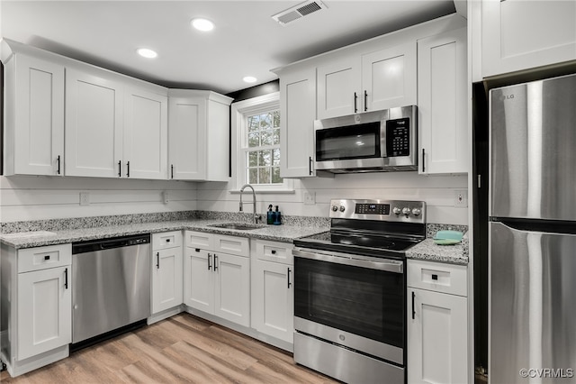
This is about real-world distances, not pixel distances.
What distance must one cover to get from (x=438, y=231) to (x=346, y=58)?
4.83 ft

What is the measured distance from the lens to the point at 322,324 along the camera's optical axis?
215cm

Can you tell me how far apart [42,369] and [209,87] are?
117 inches

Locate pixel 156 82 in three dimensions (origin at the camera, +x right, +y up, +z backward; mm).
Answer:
(-1462, 1212, -3445)

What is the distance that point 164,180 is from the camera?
12.1 feet

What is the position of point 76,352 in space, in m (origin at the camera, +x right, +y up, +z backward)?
(-1.66, -1.26, -2.44)

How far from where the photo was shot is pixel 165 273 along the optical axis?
3.04m

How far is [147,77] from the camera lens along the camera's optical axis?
3.27 m

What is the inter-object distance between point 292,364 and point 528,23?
2.50 meters

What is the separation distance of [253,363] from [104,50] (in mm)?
2802

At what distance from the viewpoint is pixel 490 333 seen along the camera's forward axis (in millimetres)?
1567

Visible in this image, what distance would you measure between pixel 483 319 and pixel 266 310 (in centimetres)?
154

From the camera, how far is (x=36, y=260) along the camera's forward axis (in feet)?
7.23

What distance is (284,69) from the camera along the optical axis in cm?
275

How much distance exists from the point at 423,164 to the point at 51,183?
123 inches

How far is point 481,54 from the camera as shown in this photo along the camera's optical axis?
1.63m

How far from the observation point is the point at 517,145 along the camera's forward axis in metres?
1.48

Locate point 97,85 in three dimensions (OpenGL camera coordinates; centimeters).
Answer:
(-173, 97, -282)

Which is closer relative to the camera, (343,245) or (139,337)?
(343,245)

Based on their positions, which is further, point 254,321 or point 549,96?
point 254,321

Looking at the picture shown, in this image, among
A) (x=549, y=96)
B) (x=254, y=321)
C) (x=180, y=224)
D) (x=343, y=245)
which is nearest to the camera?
(x=549, y=96)

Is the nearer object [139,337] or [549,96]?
[549,96]

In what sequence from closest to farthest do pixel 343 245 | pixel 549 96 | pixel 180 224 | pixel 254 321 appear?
pixel 549 96 < pixel 343 245 < pixel 254 321 < pixel 180 224
